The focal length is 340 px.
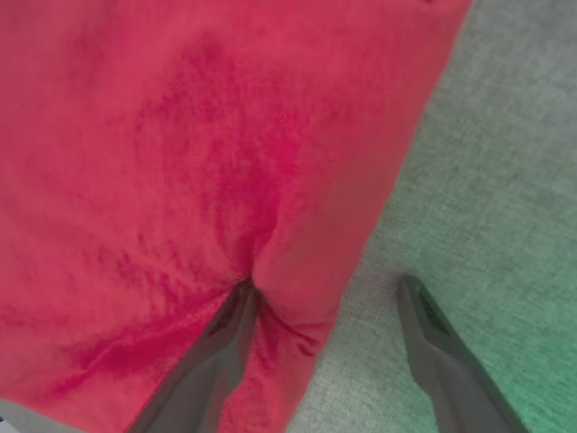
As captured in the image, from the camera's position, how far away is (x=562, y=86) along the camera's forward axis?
0.064 m

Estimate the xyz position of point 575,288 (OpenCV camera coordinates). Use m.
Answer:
(0.063, 0.016, 0.068)

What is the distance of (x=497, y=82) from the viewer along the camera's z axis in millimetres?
70

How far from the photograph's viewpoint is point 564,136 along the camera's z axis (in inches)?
2.56

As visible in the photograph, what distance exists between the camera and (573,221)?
0.066 meters

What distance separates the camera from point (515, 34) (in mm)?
67

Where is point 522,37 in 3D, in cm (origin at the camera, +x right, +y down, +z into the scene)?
(4.8, -3.7, 6.7)

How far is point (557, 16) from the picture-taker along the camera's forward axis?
0.208 ft

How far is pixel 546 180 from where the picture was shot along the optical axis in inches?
2.66

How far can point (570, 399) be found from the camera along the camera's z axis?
0.234 ft

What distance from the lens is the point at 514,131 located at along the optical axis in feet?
0.227

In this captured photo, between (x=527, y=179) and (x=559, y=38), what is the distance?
0.094 ft

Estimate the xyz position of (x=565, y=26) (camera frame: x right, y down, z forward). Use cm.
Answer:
(5.5, -3.8, 6.3)
